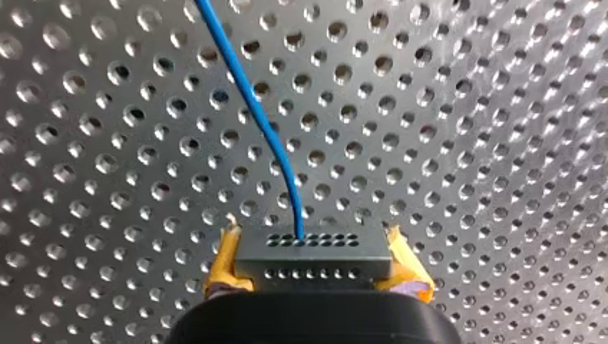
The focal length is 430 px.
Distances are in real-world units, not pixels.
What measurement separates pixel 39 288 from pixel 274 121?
155 mm

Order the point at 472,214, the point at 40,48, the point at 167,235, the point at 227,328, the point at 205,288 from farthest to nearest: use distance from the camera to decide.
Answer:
the point at 472,214
the point at 167,235
the point at 40,48
the point at 205,288
the point at 227,328

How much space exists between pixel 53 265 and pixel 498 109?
247 mm

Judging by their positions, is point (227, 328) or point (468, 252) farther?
point (468, 252)

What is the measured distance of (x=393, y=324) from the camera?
79mm

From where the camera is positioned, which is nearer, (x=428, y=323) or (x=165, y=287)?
(x=428, y=323)

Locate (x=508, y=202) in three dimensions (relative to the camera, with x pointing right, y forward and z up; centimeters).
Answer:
(11.8, 25.2, -1.1)

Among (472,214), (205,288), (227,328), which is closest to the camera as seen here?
(227,328)

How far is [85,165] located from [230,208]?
7.2 cm

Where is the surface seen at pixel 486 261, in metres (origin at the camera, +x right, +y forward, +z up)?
(0.112, 0.269, -0.048)

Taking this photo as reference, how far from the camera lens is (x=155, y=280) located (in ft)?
0.781

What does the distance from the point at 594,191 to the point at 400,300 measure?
23.3 cm

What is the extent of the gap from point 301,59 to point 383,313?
148mm

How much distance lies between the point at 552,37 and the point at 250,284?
7.76 inches

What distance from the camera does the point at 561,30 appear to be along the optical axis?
21.6cm

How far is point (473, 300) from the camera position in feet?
0.924

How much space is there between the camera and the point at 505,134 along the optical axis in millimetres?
234

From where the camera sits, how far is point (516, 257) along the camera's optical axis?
0.883 ft

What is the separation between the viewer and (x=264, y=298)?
0.086 metres

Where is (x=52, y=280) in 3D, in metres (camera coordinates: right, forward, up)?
(-0.134, 0.229, -0.051)

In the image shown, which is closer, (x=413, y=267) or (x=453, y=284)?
(x=413, y=267)

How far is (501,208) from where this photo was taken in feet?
0.841

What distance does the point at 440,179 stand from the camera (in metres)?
0.239
